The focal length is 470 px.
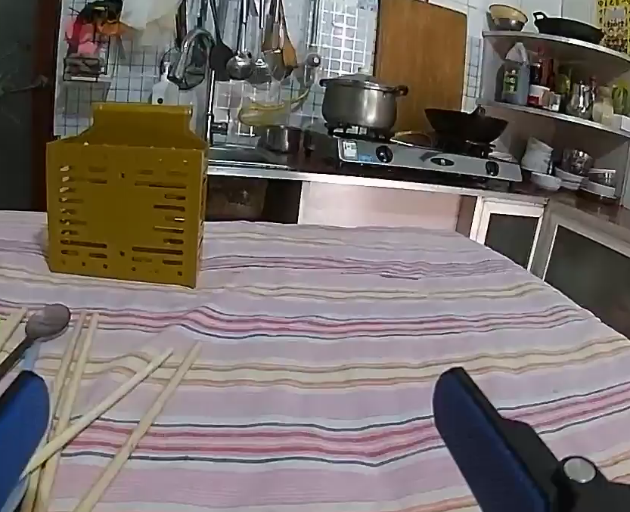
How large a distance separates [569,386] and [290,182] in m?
1.031

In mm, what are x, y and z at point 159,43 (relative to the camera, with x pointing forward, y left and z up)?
(1412, 511, 730)

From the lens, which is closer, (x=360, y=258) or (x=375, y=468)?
(x=375, y=468)

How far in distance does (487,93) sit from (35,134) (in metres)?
1.938

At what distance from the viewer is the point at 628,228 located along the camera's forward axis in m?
1.209

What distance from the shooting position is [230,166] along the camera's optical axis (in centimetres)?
116.6

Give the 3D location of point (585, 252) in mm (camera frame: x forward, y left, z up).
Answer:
(1376, -913, 0)

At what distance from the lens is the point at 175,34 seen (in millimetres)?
1436

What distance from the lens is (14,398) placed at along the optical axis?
0.261ft

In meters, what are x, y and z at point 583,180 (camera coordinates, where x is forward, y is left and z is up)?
(1.810, -1.210, 0.313)

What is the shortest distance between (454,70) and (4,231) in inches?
73.88

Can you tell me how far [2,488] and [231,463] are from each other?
0.167m

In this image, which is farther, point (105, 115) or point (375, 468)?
point (105, 115)

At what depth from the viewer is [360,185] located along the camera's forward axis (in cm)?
132.6

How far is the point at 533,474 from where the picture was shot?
0.070 meters

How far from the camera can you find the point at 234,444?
9.31 inches

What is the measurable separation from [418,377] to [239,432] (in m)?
0.140

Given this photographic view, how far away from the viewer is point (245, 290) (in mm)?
432

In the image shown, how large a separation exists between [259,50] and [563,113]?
127.1 centimetres

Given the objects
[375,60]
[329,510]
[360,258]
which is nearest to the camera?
[329,510]

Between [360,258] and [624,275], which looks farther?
[624,275]

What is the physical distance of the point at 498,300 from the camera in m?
0.471

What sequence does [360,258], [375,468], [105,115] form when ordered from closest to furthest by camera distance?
[375,468] → [105,115] → [360,258]
